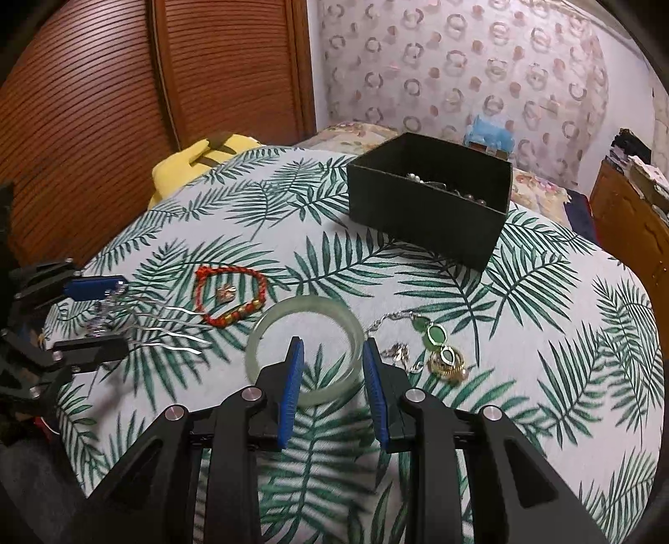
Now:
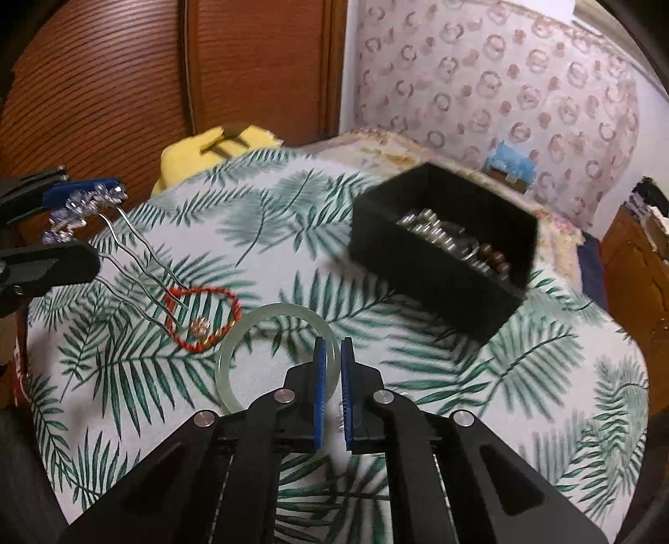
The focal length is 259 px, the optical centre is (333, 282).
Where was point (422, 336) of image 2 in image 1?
[426, 270]
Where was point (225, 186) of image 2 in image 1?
[225, 183]
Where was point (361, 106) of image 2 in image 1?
[334, 104]
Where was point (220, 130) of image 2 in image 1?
[205, 141]
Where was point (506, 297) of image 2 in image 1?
[489, 217]
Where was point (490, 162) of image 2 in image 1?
[468, 138]
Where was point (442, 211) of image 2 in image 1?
[425, 173]
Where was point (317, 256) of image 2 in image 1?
[322, 222]
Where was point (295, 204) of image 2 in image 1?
[294, 186]
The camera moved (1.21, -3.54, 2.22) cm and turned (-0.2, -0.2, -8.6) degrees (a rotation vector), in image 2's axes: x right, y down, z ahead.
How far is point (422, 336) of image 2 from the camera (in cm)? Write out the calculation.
In image 1: (426, 270)
Lens distortion: small
Without the rotation = (426, 270) rotated by (0.2, 0.2, 8.6) degrees = (428, 283)
Disparity in y = 283 - 336 = -53 px
Pixels from centre = 283 - 282 = 1 px
Depth = (focal length * move down - pixels from centre * move ahead) / disparity = (259 * (-3.54) - 1 * 2.22) / (-53) = (-916.86 - 2.22) / (-53) = -919.08 / (-53) = 17.3 cm
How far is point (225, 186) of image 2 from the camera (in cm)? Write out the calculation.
In image 1: (225, 183)
Lens distortion: too large to triangulate
Depth by eye ≈ 29.6 cm
